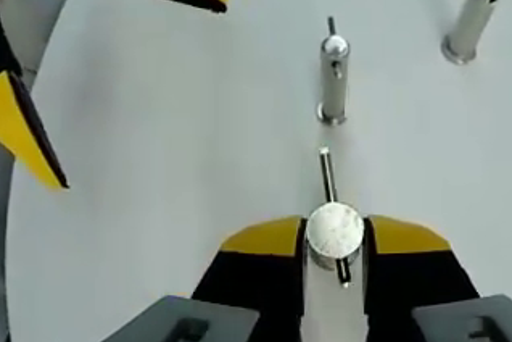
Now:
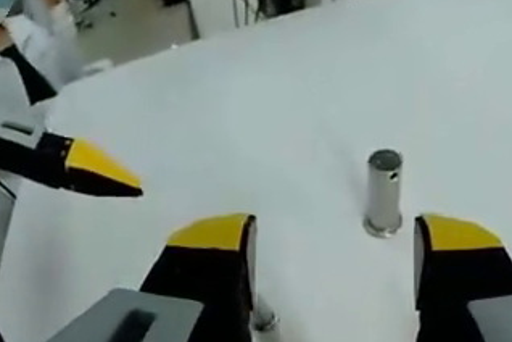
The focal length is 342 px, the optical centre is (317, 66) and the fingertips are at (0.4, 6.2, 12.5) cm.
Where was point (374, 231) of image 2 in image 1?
[451, 55]
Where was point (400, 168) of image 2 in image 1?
out of view
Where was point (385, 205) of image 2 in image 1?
[468, 31]
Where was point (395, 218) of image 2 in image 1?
[471, 48]
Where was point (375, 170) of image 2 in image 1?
out of view
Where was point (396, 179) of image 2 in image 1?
[493, 5]
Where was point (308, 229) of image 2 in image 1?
[387, 42]
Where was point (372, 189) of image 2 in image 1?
[464, 9]
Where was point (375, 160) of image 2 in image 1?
out of view
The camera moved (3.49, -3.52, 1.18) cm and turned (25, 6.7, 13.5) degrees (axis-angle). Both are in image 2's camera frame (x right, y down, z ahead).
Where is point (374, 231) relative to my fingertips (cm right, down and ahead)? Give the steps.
Same point in image 1: (451, 55)
Lens distortion: noticeable, but triangulation still works here
With the camera's turn undone = (451, 55) rotated by (-25, -6.7, -13.5) degrees = (425, 180)
Parallax in x = 425 − 374 = 51 px
Pixels from centre = 425 − 317 = 108 px
Depth = (focal length × move right − pixels from centre × move ahead) / parallax = (342 × 3.49 − 108 × 1.18) / 51 = (1193.58 − 127.44) / 51 = 1066.14 / 51 = 20.9 cm
Right of the camera ≈ 3.8 cm
Down from the camera ≈ 11.2 cm
Offset = (right, down, depth) − fingertips = (3.8, 11.2, 20.9) − (0.4, 6.2, 12.5) = (3.4, 5.0, 8.4) cm
Between the fingers? no
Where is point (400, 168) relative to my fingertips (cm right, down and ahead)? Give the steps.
Same point in image 1: out of view, so can't triangulate
Depth by eye ≈ 17.9 cm
Right of the camera ≈ 4.6 cm
Down from the camera ≈ 5.6 cm
Offset = (right, down, depth) − fingertips = (4.6, 5.6, 17.9) − (0.4, 6.2, 12.5) = (4.2, -0.6, 5.4) cm
Between the fingers? no
